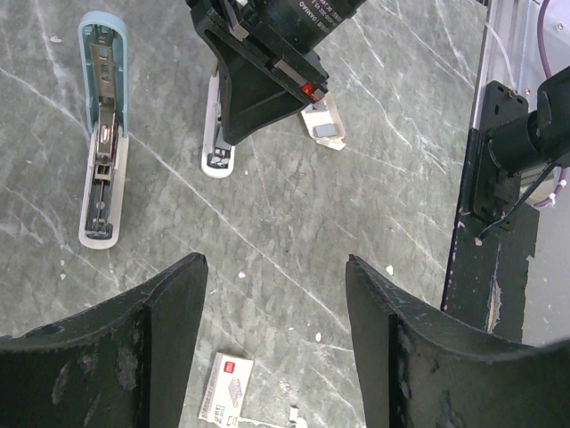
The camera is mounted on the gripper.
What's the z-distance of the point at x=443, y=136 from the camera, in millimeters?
~474 mm

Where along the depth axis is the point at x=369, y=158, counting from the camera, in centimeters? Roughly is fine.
~43 cm

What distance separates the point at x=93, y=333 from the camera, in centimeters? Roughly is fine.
~7 cm

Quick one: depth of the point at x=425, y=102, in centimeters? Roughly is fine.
~48 cm

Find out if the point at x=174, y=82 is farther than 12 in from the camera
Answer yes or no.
Yes

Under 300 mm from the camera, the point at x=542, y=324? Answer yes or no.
No

